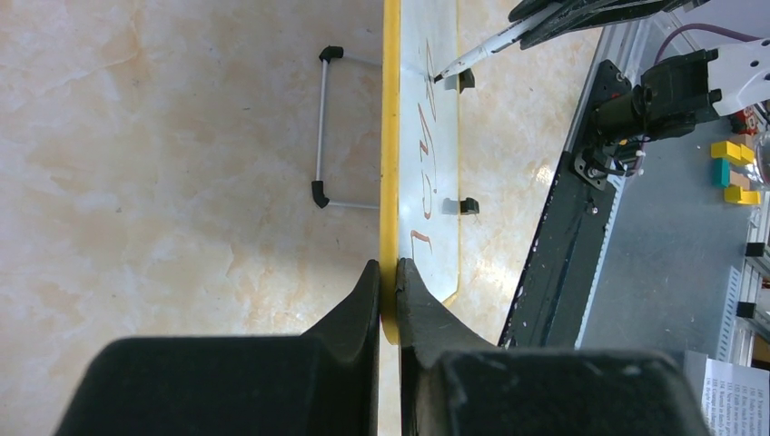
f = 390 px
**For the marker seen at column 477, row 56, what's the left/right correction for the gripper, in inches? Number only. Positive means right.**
2.0

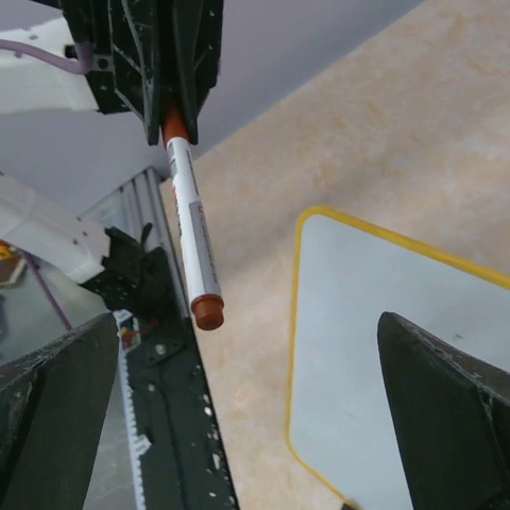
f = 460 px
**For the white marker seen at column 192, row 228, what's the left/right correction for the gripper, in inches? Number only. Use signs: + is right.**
-0.8

